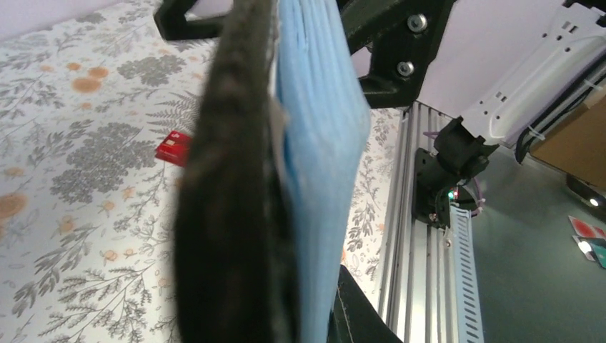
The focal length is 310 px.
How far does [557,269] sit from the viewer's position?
1.845 ft

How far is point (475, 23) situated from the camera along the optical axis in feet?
2.228

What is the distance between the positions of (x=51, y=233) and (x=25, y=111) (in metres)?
0.212

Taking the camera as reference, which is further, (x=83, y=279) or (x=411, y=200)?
(x=411, y=200)

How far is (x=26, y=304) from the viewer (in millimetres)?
296

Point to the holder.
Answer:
[321,143]

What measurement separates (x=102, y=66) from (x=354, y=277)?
0.556 meters

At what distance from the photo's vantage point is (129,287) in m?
0.333

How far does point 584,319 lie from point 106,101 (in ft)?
2.805

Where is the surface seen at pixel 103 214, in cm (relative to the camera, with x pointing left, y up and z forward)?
(24.6, -5.4, 37.5)

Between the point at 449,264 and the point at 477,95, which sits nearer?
the point at 449,264

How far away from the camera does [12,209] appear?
0.347 m

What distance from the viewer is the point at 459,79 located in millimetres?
767

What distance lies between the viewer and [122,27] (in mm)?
639

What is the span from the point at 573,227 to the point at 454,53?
0.468 m

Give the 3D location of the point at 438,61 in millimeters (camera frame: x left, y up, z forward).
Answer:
(-328, 268, 752)

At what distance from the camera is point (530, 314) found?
0.476 metres

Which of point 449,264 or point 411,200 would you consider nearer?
point 449,264
